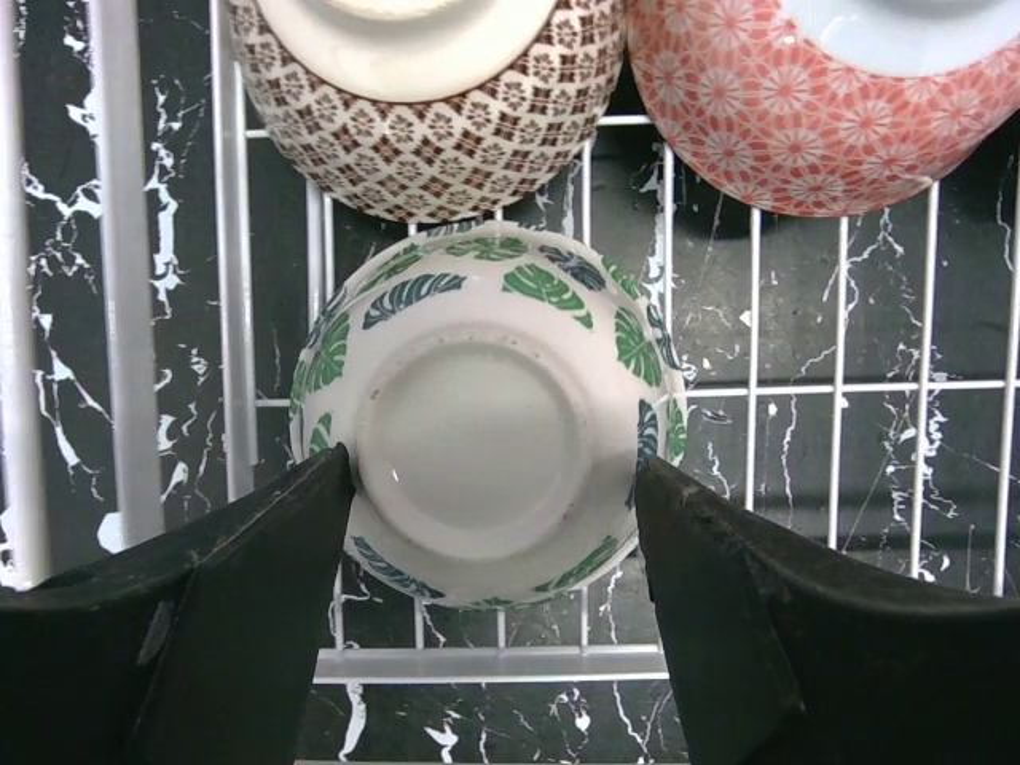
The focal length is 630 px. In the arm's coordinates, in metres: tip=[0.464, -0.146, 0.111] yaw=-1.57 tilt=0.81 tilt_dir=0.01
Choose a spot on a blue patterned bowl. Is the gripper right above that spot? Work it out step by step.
Blue patterned bowl: at (490, 367)
Going straight down, the gripper lands at: (491, 466)
Error right in the image ~ 0.000 m
Error up in the image ~ 0.024 m
Image right, in the arm's axes = (cos(yaw), sin(yaw)) = (cos(-1.57), sin(-1.57)) = (0.001, -1.000)
Image up, in the arm's axes = (-sin(yaw), cos(yaw)) = (1.000, 0.001)
Move = error right * image right + error up * image up = 0.000 * (0.001, -1.000) + 0.024 * (1.000, 0.001) = (0.024, 0.000) m
New position = tip + move = (0.464, -0.146) + (0.024, 0.000) = (0.488, -0.146) m
Distance to move = sqrt(0.024**2 + 0.000**2) = 0.024 m
Lined up (within 0.02 m)? 0.024 >= 0.02, so no
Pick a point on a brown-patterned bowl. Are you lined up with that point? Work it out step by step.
Brown-patterned bowl: at (451, 158)
Going straight down, the gripper lands at: (491, 466)
Error right in the image ~ -0.011 m
Error up in the image ~ 0.076 m
Image right, in the arm's axes = (cos(yaw), sin(yaw)) = (cos(-1.57), sin(-1.57)) = (0.001, -1.000)
Image up, in the arm's axes = (-sin(yaw), cos(yaw)) = (1.000, 0.001)
Move = error right * image right + error up * image up = -0.011 * (0.001, -1.000) + 0.076 * (1.000, 0.001) = (0.076, 0.011) m
New position = tip + move = (0.464, -0.146) + (0.076, 0.011) = (0.540, -0.135) m
Distance to move = sqrt(0.076**2 + 0.011**2) = 0.077 m
Lined up (within 0.02 m)? 0.077 >= 0.02, so no
